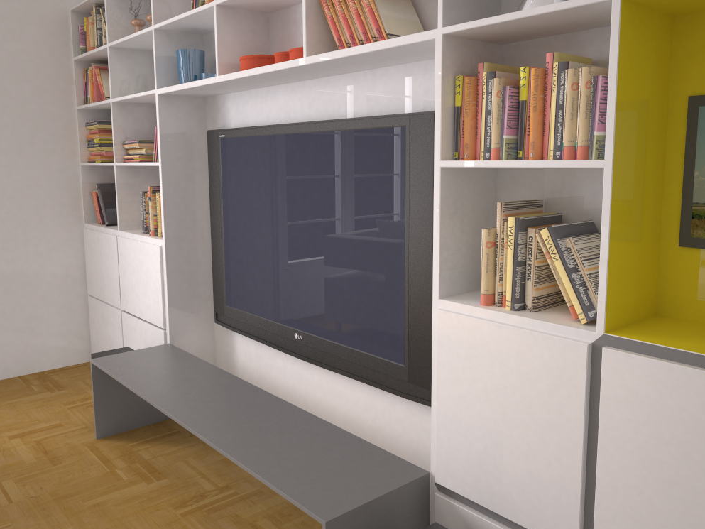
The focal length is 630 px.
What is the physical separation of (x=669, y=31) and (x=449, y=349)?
1055 mm

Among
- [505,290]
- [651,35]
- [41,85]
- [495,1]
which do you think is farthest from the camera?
[41,85]

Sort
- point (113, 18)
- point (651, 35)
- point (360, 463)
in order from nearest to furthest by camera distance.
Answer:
point (651, 35) → point (360, 463) → point (113, 18)

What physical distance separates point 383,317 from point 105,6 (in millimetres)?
2712

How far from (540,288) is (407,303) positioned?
66cm

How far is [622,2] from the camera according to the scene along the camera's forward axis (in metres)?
1.44

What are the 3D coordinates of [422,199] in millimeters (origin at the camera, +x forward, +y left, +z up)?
(2241, -248, 231)

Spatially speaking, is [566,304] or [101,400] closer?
[566,304]

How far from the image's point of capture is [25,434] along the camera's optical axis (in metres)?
3.41

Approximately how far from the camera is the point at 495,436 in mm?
1833

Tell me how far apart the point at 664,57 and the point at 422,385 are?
52.9 inches

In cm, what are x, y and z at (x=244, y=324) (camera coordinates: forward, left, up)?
(332, 57, -31)

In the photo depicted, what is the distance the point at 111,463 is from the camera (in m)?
3.08

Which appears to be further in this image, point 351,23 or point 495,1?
point 351,23

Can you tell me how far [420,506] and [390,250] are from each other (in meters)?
0.91

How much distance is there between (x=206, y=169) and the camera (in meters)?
3.57

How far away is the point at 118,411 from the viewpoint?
339 cm

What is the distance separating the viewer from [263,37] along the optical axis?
2962 mm

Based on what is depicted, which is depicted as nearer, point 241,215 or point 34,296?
point 241,215

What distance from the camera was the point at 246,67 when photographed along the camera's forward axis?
108 inches

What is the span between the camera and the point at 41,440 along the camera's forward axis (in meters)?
3.33

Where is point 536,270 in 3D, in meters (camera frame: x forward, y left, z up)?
(1.77, -0.52, -0.02)

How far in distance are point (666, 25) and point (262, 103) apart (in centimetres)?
196
